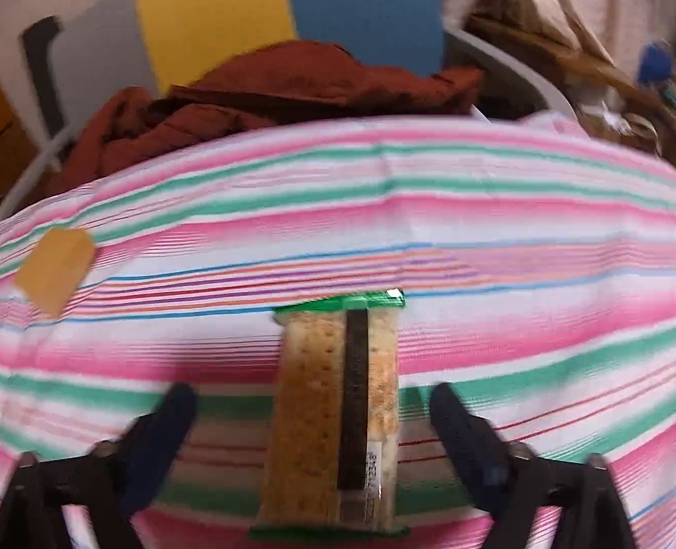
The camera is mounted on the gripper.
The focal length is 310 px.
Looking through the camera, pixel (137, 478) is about 2.1 in away.
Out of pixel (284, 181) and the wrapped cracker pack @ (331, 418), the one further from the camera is pixel (284, 181).
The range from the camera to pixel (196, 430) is 4.9 in.
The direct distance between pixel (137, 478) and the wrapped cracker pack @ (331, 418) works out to 2.8 in.
